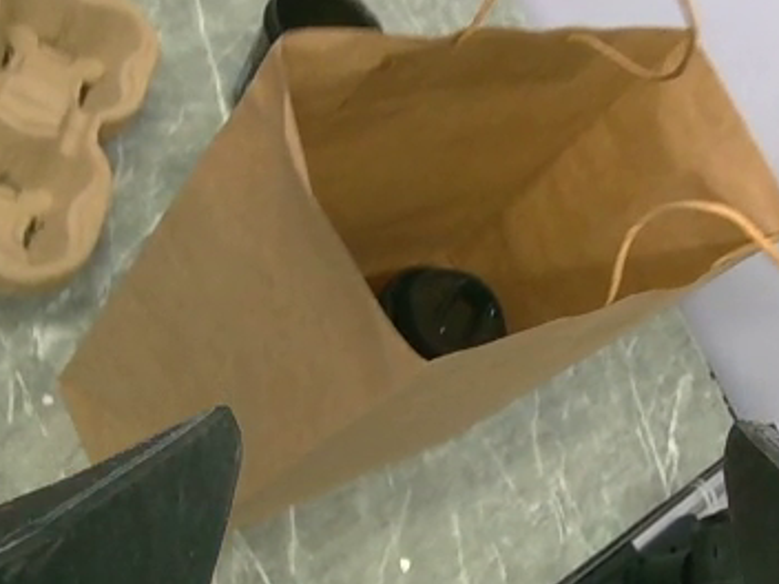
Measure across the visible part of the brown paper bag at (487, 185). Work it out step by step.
Physical span ≈ 37.5 cm
Opposite edges: (69, 364), (720, 86)
Span in the image = √((720 - 69)² + (364 - 86)²) = 708 px
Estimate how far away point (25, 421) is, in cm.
47.1
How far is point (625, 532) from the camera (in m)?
0.728
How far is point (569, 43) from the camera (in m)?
0.394
